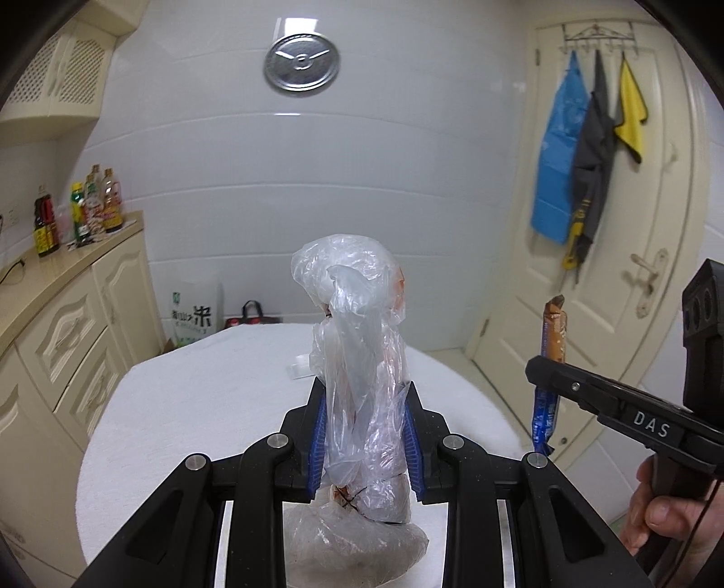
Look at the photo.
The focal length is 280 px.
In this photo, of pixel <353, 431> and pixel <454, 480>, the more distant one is pixel <353, 431>.
